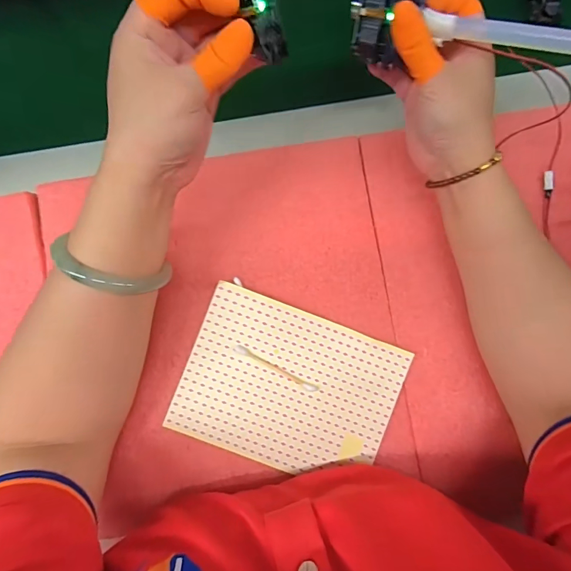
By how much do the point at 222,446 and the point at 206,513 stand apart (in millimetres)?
59

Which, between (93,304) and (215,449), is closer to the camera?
(93,304)

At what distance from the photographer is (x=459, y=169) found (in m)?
0.243

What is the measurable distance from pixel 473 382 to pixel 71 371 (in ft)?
0.988

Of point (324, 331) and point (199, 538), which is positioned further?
point (324, 331)

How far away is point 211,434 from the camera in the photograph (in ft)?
1.004

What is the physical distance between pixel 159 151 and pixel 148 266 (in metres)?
0.074

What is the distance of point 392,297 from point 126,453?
0.817 feet

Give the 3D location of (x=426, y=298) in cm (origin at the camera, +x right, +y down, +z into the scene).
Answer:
(11.9, 1.1, 30.5)

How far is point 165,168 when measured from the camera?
22.3 centimetres

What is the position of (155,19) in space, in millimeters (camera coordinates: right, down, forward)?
(-68, -141, 202)

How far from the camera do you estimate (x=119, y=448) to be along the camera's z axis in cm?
31.1

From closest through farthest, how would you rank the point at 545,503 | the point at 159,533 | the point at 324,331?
the point at 545,503 < the point at 159,533 < the point at 324,331

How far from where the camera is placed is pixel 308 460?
30.2 centimetres

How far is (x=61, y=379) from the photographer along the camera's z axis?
0.252m

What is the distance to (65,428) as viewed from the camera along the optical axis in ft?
0.840

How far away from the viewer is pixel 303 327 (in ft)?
0.998

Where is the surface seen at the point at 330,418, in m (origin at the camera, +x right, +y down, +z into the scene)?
(0.037, 0.108, 0.304)

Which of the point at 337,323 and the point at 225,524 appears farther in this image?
the point at 337,323

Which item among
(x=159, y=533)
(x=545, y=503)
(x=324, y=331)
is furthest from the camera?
(x=324, y=331)

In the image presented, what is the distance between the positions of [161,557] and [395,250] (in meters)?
0.262

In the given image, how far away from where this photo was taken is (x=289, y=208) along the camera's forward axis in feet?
1.027

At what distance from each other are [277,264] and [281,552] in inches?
7.74
